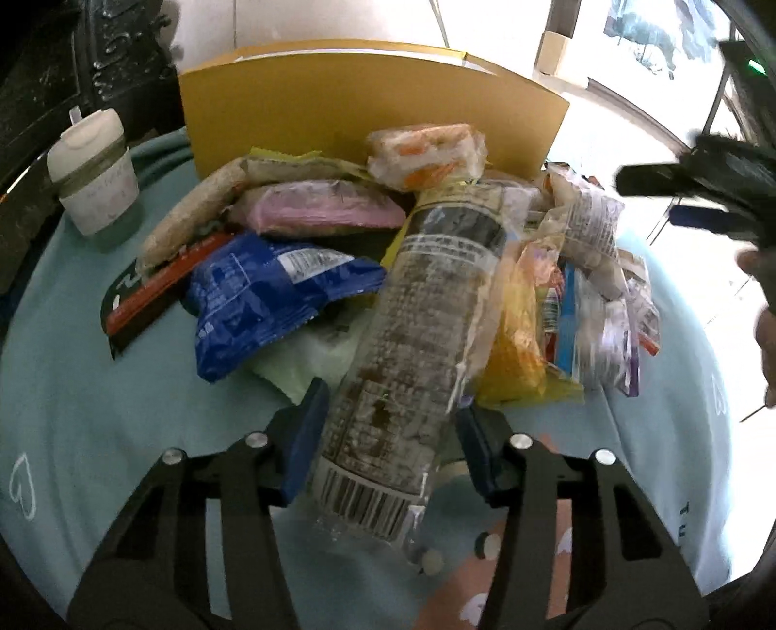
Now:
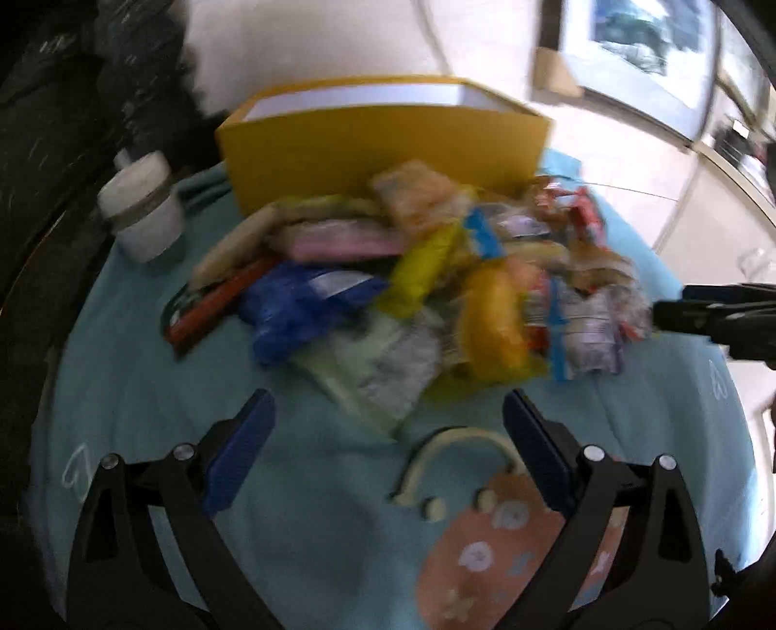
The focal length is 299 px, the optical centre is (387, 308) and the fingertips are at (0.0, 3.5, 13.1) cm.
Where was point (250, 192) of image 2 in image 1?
[212, 151]
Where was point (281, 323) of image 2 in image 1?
[232, 318]
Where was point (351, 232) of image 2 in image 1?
[331, 196]
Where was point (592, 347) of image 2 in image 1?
[607, 355]
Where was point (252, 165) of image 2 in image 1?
[216, 119]
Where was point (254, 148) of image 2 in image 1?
[219, 94]
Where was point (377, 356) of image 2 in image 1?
[360, 364]
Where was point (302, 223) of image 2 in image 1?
[271, 185]
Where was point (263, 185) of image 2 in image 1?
[227, 141]
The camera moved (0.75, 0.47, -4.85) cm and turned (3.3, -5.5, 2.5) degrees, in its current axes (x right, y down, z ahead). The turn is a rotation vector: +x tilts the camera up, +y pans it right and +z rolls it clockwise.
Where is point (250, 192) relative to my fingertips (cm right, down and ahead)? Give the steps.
Match in image 1: (212, 151)
Lens distortion: too large to triangulate
Depth: about 24.4 cm
Right of the camera: about -12.8 cm
Down from the camera: about -10.9 cm
Offset = (right, down, depth) - fingertips = (-12.8, -10.9, 24.4) - (0.0, 3.5, 13.1) = (-12.8, -14.4, 11.3) cm
Between the fingers? no
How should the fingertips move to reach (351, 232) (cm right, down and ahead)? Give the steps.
Match in image 1: (331, 196)
Lens distortion: too large to triangulate
Depth: about 18.9 cm
Right of the camera: about -2.3 cm
Down from the camera: about -5.0 cm
Offset = (right, down, depth) - fingertips = (-2.3, -5.0, 18.9) - (0.0, 3.5, 13.1) = (-2.3, -8.5, 5.8) cm
Between the fingers? no
